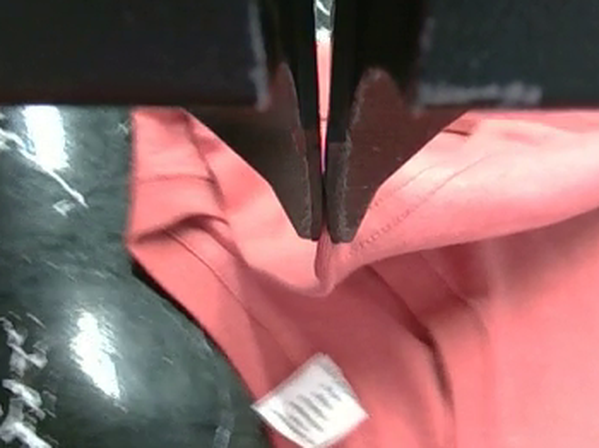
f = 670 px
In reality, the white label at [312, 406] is 1.2in wide.
